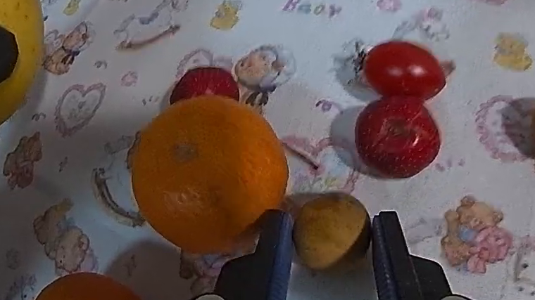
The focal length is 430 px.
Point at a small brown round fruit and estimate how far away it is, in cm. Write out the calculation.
Location: (331, 226)
Opposite edges: (323, 192), (338, 264)
Apparent size = √((338 - 323)² + (264 - 192)²) = 74 px
True size ≈ 2.1 cm
Depth = focal length · true size / apparent size = 430 · 2.1 / 74 = 12.2 cm
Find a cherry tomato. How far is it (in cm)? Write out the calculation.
Location: (405, 68)
Opposite edges: (362, 64), (445, 75)
Apparent size = √((445 - 362)² + (75 - 64)²) = 84 px
True size ≈ 2.9 cm
Depth = focal length · true size / apparent size = 430 · 2.9 / 84 = 14.8 cm
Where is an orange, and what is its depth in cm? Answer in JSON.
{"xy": [210, 173], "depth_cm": 11.6}
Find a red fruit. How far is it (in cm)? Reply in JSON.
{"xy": [396, 136], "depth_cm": 13.2}
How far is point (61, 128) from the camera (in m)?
0.189
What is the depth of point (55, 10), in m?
0.250
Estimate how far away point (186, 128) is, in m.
0.122
